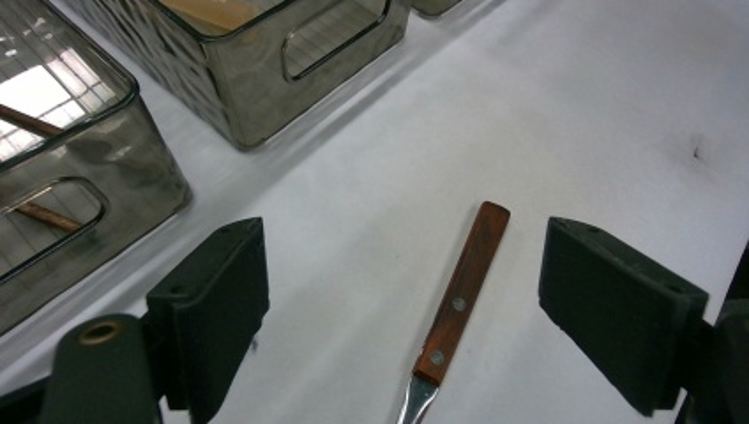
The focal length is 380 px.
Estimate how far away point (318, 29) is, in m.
0.267
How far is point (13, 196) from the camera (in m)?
0.123
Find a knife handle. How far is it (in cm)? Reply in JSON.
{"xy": [491, 218], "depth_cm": 20.2}
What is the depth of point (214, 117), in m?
0.205
